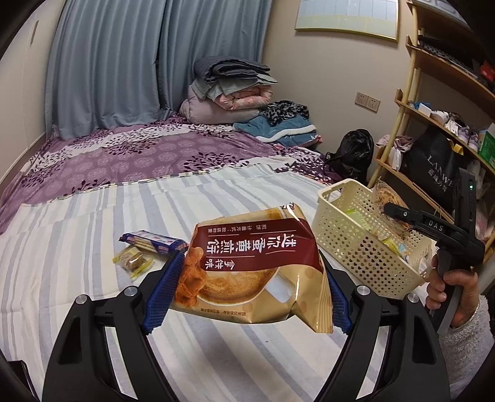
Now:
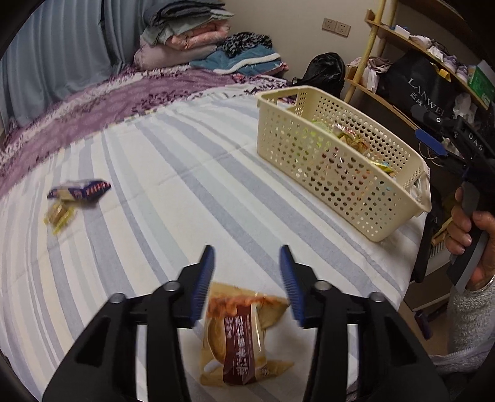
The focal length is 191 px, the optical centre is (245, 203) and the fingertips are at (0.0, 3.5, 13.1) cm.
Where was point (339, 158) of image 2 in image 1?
[372, 247]
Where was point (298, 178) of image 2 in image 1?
[339, 259]
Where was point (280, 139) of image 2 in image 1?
[331, 230]
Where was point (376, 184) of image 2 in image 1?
[395, 266]
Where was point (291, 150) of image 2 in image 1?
[338, 238]
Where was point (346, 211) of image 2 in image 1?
[372, 284]
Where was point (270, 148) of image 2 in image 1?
[321, 235]
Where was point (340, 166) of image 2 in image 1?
[371, 253]
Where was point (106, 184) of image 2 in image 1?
[187, 245]
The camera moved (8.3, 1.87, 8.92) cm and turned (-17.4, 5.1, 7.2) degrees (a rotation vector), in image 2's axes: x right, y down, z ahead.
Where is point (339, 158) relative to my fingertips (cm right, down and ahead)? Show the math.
Same point in image 1: (372, 247)
Lens distortion: too large to triangulate
Estimated depth: about 20.6 cm
Right of the camera: about 11.3 cm
Down from the camera: about -5.4 cm
From the fingertips = (right, down, depth) - fingertips = (11.3, -5.4, 20.6) - (0.0, 3.5, 13.1) = (11.3, -8.9, 7.5) cm
Between the fingers? no
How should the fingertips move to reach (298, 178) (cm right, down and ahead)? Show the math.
Same point in image 1: (339, 259)
Lens distortion: too large to triangulate
Estimated depth: about 27.9 cm
Right of the camera: about 8.0 cm
Down from the camera: about -3.7 cm
From the fingertips = (right, down, depth) - fingertips = (8.0, -3.7, 27.9) - (0.0, 3.5, 13.1) = (8.0, -7.2, 14.8) cm
Between the fingers? no
